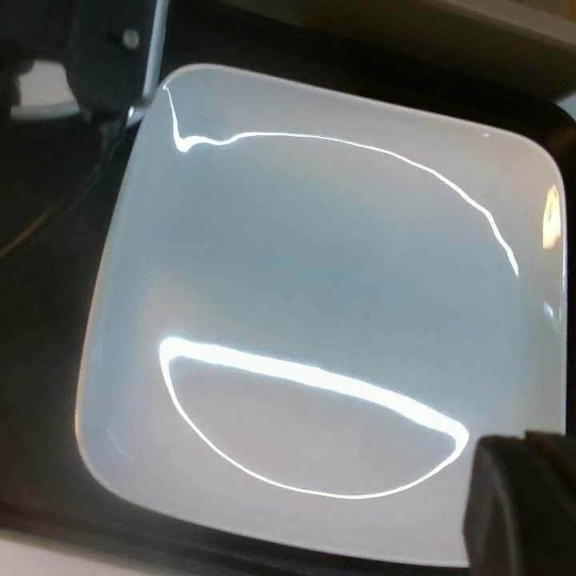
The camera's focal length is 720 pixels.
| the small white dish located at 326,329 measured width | 9.5 in |
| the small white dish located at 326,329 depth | 14.7 in |
